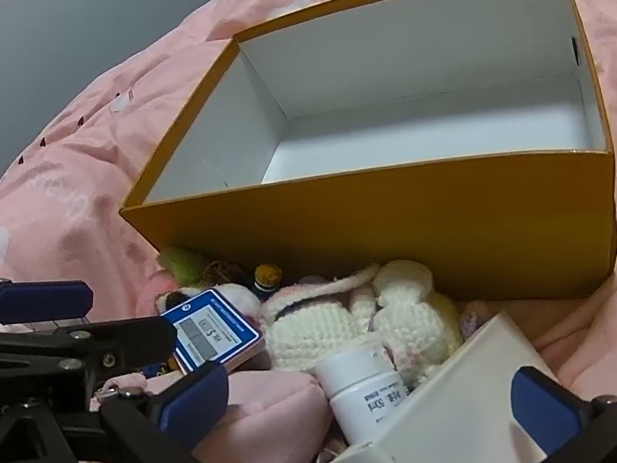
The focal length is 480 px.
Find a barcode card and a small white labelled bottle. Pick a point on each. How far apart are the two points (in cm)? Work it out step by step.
Barcode card: pixel (213, 330), depth ≈ 21.4 cm
Small white labelled bottle: pixel (364, 387), depth ≈ 17.7 cm
Offset across the image ≈ 7.4 cm
Depth offset = 21.4 − 17.7 = 3.7 cm
Straight-line distance = √(offset across the image² + depth offset²) = √(7.4² + 3.7²) = 8.3 cm
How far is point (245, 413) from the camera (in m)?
0.159
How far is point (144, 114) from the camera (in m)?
0.411
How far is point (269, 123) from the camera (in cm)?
44.9
